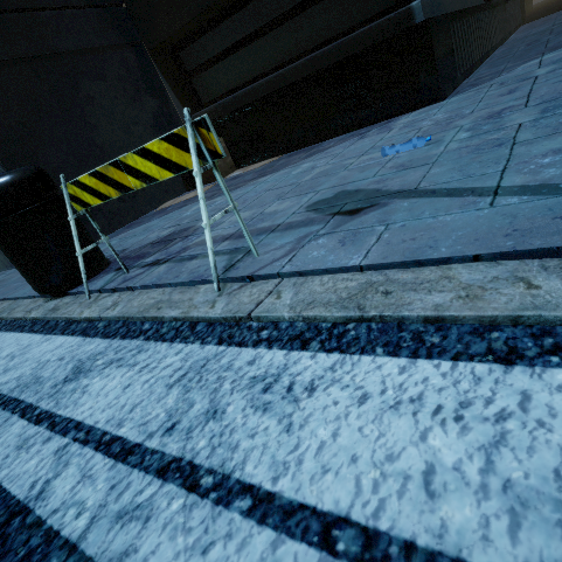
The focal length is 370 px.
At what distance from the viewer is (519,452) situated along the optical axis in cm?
62

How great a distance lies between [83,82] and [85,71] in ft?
0.53

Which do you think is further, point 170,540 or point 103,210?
point 103,210

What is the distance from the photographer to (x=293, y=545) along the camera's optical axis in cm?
66

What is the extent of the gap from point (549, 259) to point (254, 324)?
103 cm

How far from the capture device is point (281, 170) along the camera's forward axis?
4.40 metres

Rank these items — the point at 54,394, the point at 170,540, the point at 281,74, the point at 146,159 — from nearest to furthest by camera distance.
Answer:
1. the point at 170,540
2. the point at 54,394
3. the point at 146,159
4. the point at 281,74

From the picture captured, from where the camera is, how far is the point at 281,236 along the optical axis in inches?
84.3

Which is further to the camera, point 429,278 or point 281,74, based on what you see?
point 281,74

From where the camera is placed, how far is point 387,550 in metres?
0.58

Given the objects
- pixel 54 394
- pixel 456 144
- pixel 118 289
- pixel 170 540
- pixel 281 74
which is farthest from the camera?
pixel 281 74

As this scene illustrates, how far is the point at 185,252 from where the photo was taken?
2.71 m

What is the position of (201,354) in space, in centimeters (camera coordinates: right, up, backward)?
(-31, -29, -149)

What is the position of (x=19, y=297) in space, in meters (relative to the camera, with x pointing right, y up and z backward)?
(-2.51, -0.17, -3.84)

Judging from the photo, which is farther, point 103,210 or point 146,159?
point 103,210

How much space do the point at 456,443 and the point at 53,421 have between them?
142 centimetres

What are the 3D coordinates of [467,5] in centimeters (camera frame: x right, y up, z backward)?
(282, 414, -555)

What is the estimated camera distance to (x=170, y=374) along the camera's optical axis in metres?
1.40

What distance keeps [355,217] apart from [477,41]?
5.78m

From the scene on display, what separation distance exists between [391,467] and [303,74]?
5177 mm

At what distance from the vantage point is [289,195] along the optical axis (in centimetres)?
300

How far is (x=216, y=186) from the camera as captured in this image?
544 cm

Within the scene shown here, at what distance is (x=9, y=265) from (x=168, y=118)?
346 centimetres
